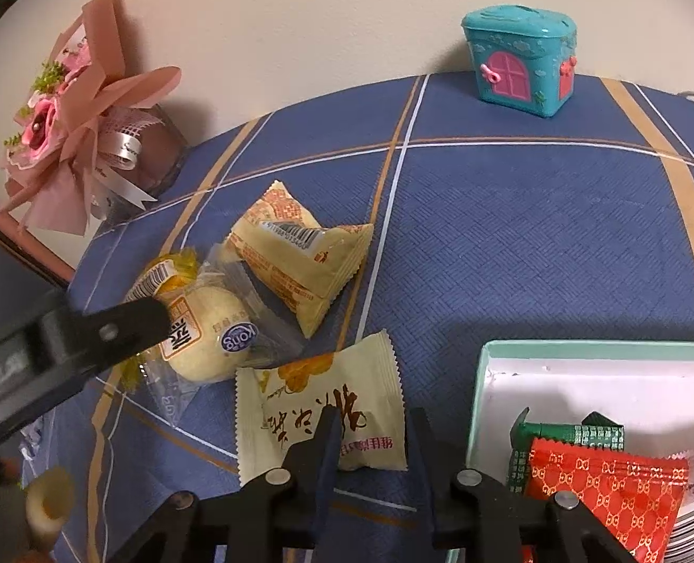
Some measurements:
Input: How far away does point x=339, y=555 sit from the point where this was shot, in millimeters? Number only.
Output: 105
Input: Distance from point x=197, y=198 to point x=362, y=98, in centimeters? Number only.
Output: 20.7
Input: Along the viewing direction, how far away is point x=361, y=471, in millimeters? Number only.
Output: 125
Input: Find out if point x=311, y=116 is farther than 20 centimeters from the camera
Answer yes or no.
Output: Yes
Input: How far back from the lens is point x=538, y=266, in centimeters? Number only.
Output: 14.0
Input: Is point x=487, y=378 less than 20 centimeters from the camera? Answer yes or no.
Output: Yes
